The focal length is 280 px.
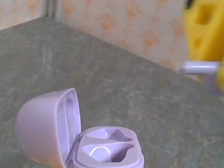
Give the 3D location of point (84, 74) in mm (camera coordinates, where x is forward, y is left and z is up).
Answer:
(622, 61, 20)

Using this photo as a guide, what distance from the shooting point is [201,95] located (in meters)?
0.648

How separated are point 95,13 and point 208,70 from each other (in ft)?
2.449

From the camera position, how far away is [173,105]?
1.945 feet

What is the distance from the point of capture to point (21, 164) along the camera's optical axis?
0.392 metres

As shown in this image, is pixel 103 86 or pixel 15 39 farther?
pixel 15 39

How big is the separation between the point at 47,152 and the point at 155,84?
0.586 meters

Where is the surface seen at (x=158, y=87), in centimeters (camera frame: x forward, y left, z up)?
(63.9, -10.5, -0.8)

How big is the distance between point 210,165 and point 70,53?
0.410m

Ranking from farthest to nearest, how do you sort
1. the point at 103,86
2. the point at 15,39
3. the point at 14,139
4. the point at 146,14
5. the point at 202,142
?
the point at 146,14 → the point at 15,39 → the point at 103,86 → the point at 202,142 → the point at 14,139

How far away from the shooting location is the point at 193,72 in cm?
11.7

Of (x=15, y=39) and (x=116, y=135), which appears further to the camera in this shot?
(x=15, y=39)

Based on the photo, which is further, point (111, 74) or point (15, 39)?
point (15, 39)

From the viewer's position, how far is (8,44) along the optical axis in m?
0.667

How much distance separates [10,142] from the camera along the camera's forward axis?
16.56 inches

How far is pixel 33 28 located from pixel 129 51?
0.274 meters

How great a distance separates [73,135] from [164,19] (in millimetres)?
686

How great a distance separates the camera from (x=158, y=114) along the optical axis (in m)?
0.556

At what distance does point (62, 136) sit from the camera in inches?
3.05

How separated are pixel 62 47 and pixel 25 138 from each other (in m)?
0.652

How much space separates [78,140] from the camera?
93 millimetres

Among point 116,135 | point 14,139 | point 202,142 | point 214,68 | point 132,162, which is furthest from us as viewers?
point 202,142

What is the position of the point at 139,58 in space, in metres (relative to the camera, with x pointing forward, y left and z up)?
(0.741, -0.073, 0.067)
